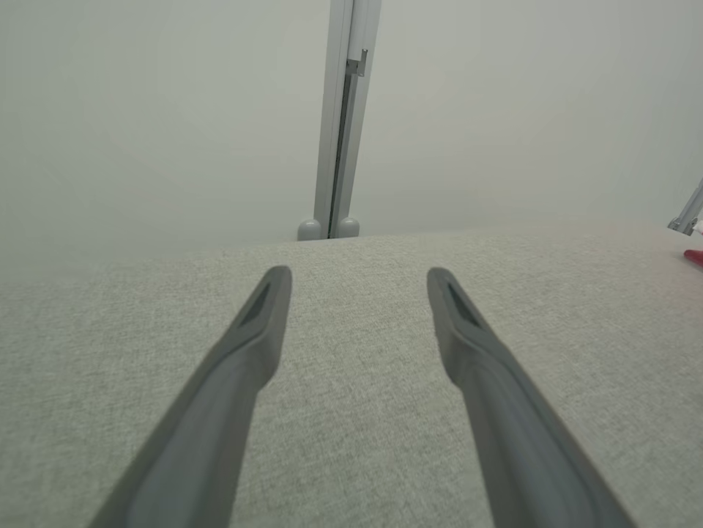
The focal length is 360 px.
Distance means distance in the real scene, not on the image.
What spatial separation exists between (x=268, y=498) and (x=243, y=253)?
19.3 cm

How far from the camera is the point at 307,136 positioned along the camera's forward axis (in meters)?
0.523

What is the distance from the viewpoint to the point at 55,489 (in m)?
0.124

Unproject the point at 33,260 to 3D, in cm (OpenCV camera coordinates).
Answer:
(-43.1, -0.4, 49.3)

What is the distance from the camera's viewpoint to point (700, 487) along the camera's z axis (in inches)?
5.51

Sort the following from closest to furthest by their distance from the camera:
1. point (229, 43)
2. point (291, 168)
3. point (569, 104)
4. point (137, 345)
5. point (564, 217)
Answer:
point (137, 345), point (229, 43), point (291, 168), point (569, 104), point (564, 217)

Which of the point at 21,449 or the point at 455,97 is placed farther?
the point at 455,97

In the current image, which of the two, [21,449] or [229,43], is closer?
[21,449]

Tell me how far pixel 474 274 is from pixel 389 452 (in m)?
0.166

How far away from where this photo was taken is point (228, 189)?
1.735 ft

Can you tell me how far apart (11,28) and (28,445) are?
45.0 centimetres

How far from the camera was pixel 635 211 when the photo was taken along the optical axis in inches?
35.28

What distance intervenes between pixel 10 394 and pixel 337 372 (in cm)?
14.0

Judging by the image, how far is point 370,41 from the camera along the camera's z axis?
0.479 metres

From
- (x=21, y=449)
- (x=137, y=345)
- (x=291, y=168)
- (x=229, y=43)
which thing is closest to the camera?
(x=21, y=449)

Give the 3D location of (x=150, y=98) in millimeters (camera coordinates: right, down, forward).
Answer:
(-244, -201, 435)

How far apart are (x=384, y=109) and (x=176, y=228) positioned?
1.174 feet

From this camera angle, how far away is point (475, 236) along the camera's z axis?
1.145 ft

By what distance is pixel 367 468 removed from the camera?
13.9cm

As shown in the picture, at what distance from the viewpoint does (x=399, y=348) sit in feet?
0.639

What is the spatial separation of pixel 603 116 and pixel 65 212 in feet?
3.080

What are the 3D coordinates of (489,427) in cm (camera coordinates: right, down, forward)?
(2.5, 2.9, 6.3)

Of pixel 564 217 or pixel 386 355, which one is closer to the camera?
pixel 386 355
